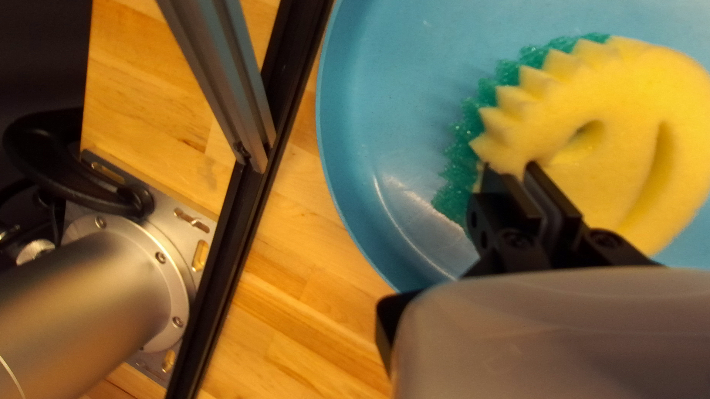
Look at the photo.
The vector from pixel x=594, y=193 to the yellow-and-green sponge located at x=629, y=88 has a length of 1.7 inches.
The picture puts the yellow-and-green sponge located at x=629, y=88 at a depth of 5.7 inches.
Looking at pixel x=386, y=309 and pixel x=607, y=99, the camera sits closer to pixel x=386, y=309.
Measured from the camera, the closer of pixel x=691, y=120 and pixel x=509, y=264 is pixel x=509, y=264.
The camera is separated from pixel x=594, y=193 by 6.4 inches.
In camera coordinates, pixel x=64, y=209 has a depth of 12.4 inches.
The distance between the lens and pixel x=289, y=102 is 8.6 inches.
